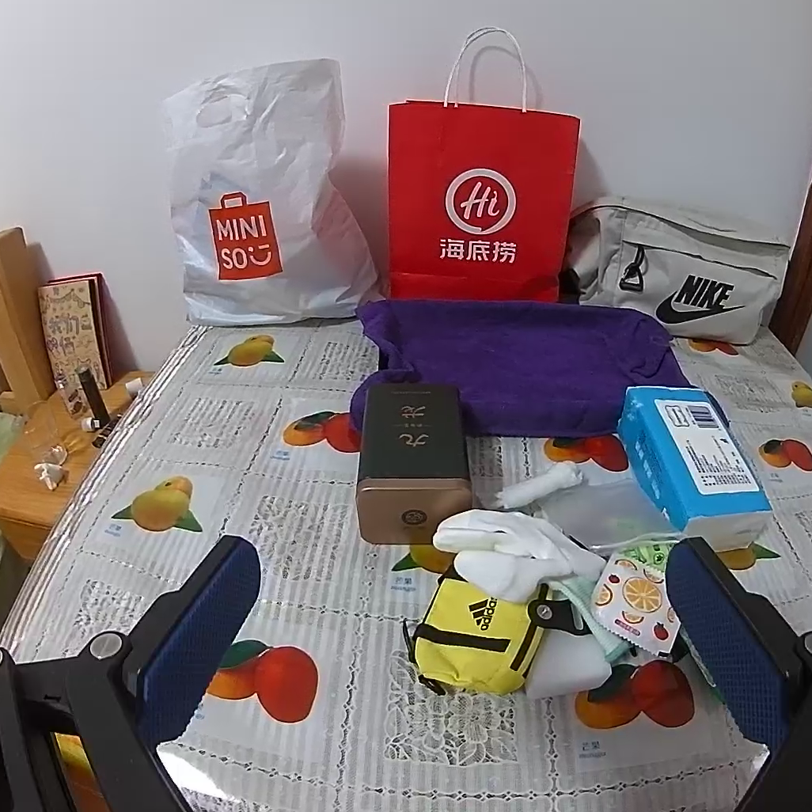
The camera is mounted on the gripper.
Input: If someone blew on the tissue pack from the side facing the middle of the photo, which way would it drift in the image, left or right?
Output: right
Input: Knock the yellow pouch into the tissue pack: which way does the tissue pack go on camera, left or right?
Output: right
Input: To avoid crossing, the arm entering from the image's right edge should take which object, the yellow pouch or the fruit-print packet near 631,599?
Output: the fruit-print packet
